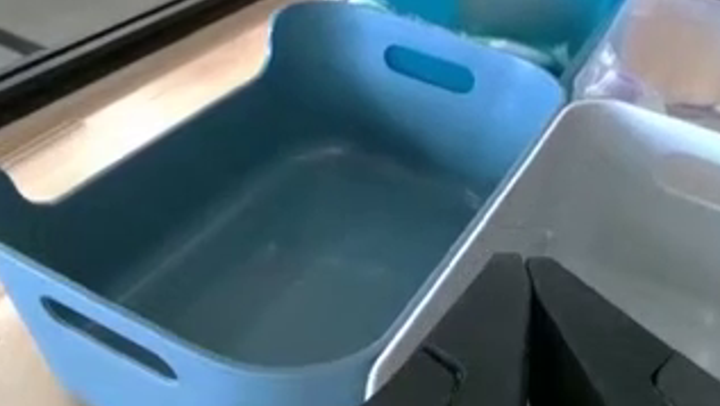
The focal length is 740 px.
Q: Give me the range from the camera to the point at (321, 398).
Options: 19.3 centimetres | 10.4 centimetres
A: 19.3 centimetres
Q: Let me know the depth of the point at (587, 379).
Options: 14.6 centimetres | 6.9 centimetres
A: 6.9 centimetres
Q: The point at (587, 379) from the point at (621, 209), distance?
Options: 25.6 centimetres | 47.6 centimetres
A: 25.6 centimetres
Q: What is the distance between the camera and the point at (173, 193)?
Options: 31.7 centimetres | 19.2 centimetres
A: 31.7 centimetres
Q: In this picture, how far from the camera is the point at (198, 103)?
Options: 179.3 centimetres | 87.3 centimetres | 42.5 centimetres
A: 42.5 centimetres
Q: What's the z-distance of the point at (621, 209) from the camera?
Options: 30.8 centimetres | 7.2 centimetres | 14.8 centimetres
A: 30.8 centimetres
